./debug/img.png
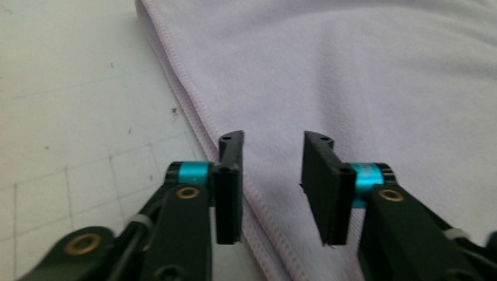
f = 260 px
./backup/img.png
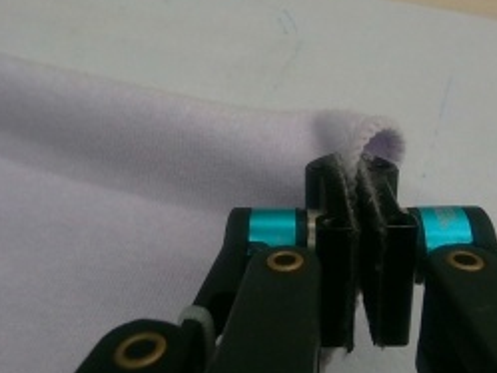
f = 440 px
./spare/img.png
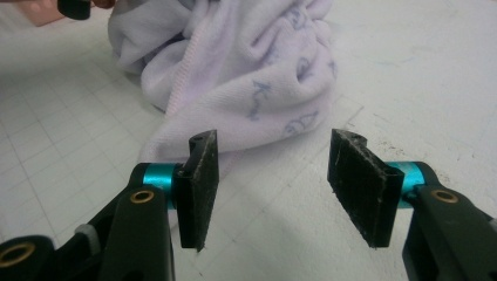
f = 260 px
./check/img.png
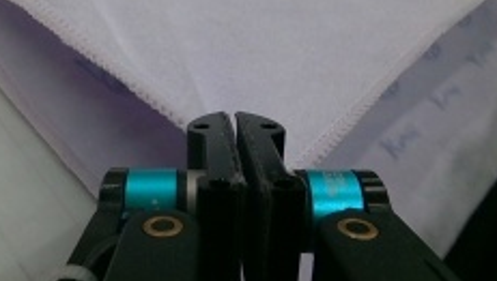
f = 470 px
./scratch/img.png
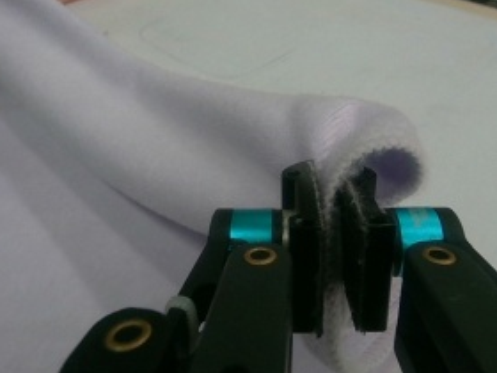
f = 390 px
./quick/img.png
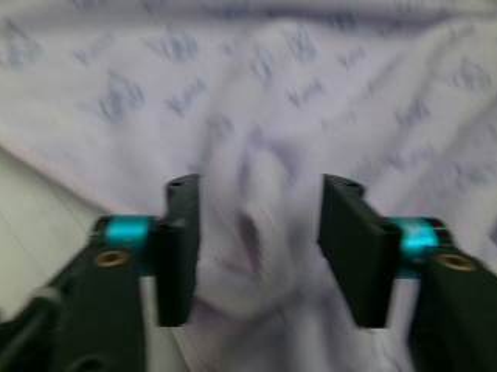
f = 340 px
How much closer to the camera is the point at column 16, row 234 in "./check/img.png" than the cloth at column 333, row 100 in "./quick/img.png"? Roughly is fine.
2 in.
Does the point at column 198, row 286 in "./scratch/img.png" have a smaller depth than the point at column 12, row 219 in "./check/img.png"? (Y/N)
Y.
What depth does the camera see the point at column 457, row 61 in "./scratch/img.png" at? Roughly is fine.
Around 11 in.
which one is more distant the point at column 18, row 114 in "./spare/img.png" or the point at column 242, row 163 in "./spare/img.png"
The point at column 18, row 114 in "./spare/img.png".
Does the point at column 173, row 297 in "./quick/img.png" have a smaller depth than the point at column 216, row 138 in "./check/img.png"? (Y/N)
Y.
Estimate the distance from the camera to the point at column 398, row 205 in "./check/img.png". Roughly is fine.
Around 8 in.
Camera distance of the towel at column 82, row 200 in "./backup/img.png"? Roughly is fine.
Around 7 in.
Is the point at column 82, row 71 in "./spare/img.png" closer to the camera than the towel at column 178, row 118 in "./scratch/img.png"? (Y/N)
N.
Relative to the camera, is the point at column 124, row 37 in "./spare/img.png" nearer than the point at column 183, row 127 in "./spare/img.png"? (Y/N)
N.
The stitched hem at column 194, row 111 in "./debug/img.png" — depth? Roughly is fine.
Around 6 in.
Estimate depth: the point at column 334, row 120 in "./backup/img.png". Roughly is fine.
Around 4 in.
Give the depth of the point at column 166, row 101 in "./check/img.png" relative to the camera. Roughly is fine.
Around 6 in.
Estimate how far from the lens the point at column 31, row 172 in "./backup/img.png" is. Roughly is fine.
Around 7 in.
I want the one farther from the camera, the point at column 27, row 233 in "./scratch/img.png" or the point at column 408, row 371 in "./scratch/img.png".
The point at column 27, row 233 in "./scratch/img.png".
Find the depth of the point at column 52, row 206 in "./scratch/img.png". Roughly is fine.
Around 9 in.
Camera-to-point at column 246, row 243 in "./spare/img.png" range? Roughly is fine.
Around 5 in.
